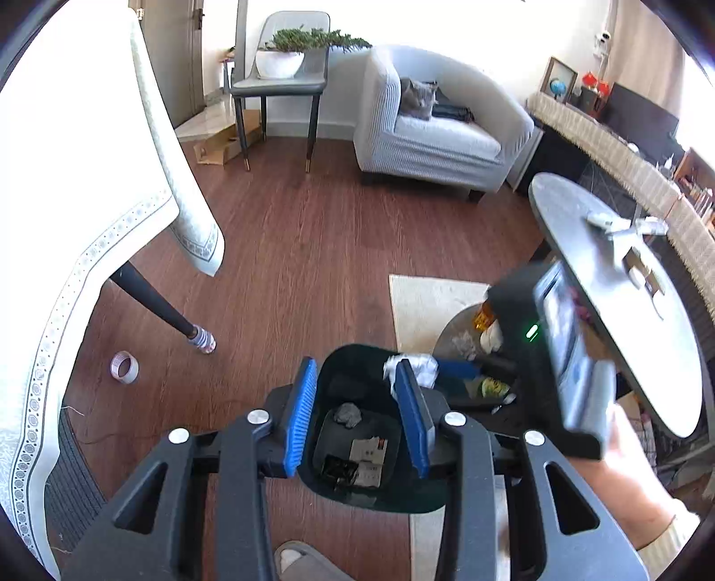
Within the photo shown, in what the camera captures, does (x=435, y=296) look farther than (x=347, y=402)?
Yes

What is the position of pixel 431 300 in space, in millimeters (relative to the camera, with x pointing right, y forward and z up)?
(234, 828, -12)

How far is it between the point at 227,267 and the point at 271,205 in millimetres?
342

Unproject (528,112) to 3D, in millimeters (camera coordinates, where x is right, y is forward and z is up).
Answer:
(1110, 1198, 1174)

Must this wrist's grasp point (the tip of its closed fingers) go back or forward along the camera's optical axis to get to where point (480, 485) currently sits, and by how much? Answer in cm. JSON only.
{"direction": "back", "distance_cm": 7.8}

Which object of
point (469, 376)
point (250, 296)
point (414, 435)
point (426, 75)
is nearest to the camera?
point (414, 435)

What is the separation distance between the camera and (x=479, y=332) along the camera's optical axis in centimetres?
61.1

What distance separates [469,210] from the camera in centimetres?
119.0

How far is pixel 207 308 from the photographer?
705 millimetres

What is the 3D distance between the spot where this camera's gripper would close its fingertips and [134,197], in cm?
28.4

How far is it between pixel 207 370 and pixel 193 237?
0.39m

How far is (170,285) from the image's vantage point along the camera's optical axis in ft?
2.39

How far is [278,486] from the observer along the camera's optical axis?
470 mm

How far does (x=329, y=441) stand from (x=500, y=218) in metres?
1.25

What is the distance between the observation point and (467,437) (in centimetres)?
7.1

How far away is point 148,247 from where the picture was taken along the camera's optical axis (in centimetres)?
80.5

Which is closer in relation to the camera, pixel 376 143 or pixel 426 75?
pixel 376 143

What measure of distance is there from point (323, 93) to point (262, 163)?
1.825 ft

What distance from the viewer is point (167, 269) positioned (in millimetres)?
762

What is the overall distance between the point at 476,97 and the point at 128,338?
171.4cm

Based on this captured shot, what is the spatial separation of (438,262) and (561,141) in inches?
49.15

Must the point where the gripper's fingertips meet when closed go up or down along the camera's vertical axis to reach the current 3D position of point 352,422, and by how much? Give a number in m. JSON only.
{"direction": "down", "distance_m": 0.241}

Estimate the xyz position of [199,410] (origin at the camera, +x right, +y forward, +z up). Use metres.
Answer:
(-0.369, 0.538, -0.272)

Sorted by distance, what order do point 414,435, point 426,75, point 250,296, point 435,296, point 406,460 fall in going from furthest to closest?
1. point 426,75
2. point 435,296
3. point 250,296
4. point 406,460
5. point 414,435

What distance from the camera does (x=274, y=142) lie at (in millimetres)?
1388

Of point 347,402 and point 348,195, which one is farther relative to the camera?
point 348,195

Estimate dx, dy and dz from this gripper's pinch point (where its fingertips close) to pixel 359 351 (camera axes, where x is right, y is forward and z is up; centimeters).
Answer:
(0.6, 27.0, -4.7)
